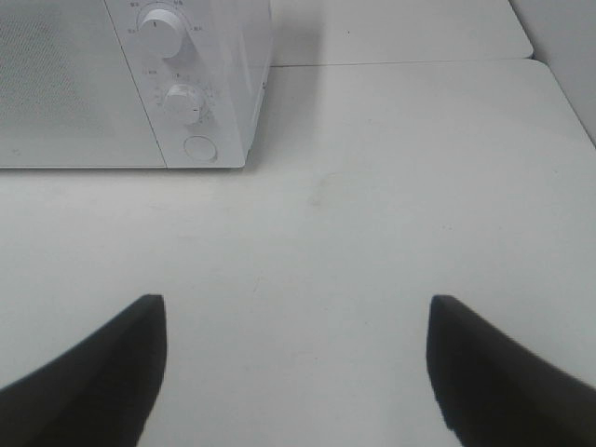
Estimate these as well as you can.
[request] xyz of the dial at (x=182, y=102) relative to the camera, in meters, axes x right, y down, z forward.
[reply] (-0.112, -0.100, 0.454)
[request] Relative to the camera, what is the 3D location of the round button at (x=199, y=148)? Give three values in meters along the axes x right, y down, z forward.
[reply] (-0.109, -0.063, 0.516)
